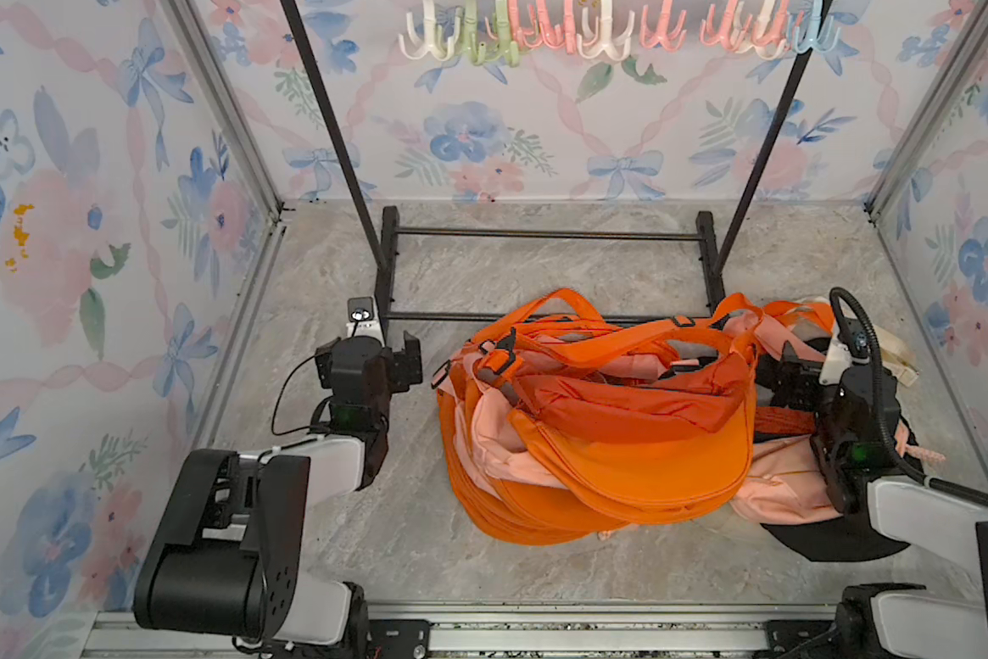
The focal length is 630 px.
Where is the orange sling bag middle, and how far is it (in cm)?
(500, 516), 83.2 cm
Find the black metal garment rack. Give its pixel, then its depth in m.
(427, 266), 1.139 m
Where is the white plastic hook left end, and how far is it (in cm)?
(437, 41), 73.5 cm
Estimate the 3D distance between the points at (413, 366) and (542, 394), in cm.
22.0
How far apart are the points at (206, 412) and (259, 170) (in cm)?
45.2
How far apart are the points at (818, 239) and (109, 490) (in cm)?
118.2
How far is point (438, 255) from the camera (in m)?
1.160
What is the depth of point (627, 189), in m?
1.258
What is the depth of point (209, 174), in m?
1.062
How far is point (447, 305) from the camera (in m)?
1.088
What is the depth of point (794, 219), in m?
1.223
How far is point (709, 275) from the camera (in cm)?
110.8
